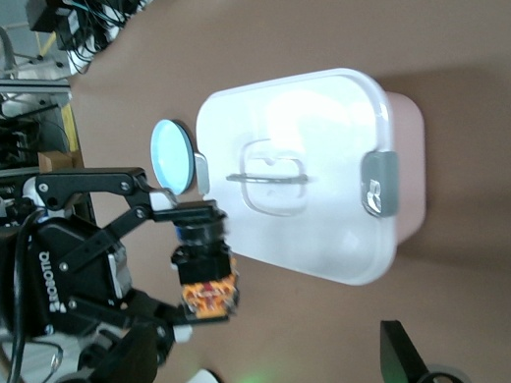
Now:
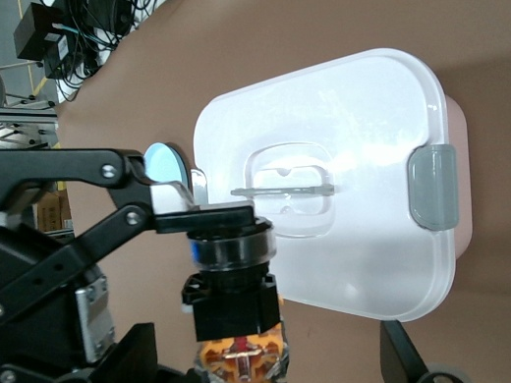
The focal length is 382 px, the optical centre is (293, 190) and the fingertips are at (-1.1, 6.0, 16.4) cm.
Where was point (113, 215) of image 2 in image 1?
[128, 212]
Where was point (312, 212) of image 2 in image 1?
[291, 196]
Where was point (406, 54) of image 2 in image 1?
[362, 75]
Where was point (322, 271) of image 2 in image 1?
[299, 244]
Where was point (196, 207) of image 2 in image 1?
[178, 206]
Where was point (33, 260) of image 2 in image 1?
[83, 238]
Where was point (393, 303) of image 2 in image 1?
[349, 270]
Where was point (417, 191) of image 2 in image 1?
[366, 187]
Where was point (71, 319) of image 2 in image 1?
[106, 272]
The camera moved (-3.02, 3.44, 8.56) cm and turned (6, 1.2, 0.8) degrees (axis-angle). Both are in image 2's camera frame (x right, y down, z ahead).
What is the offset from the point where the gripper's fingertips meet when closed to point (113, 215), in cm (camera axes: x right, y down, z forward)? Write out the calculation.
Match in image 1: (128, 212)
Lens distortion: small
Without the rotation = (128, 212) rotated by (-6, -1.2, -0.8) degrees = (117, 255)
Disparity in y = 255 - 215 = 40 px
Pixels from centre = 255 - 190 = 65 px
Depth = (focal length * move down - pixels from centre * move ahead) / disparity = (382 * 3.44 - 65 * 8.56) / 40 = (1314.08 - 556.4) / 40 = 757.68 / 40 = 18.9 cm
Right of the camera = (x - centre x) * depth / focal length = (113 - 293) * 18.9 / 382 = -8.9 cm
Down from the camera = (y - centre y) * depth / focal length = (215 - 190) * 18.9 / 382 = 1.2 cm
From the fingertips = (right, down, depth) - fingertips = (-8.9, 1.2, 18.9) - (-1.1, 6.0, 16.4) = (-7.8, -4.8, 2.5) cm
Would the fingertips close on that exact spot? no
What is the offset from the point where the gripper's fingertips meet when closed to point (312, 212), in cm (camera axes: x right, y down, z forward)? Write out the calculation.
Match in image 1: (291, 196)
Lens distortion: small
Without the rotation = (291, 196) rotated by (-6, -1.2, -0.8) degrees = (283, 236)
Disparity in x = 283 - 312 = -29 px
Pixels from centre = 283 - 293 = -10 px
Depth = (focal length * move right - pixels from centre * move ahead) / disparity = (382 * (-3.02) - (-10) * 8.56) / (-29) = (-1153.64 - (-85.6)) / (-29) = -1068.04 / (-29) = 36.8 cm
Right of the camera = (x - centre x) * depth / focal length = (312 - 293) * 36.8 / 382 = 1.8 cm
Down from the camera = (y - centre y) * depth / focal length = (212 - 190) * 36.8 / 382 = 2.1 cm
From the fingertips = (right, down, depth) - fingertips = (1.8, 2.1, 36.8) - (-1.1, 6.0, 16.4) = (2.9, -3.9, 20.4) cm
Would the fingertips close on that exact spot? no
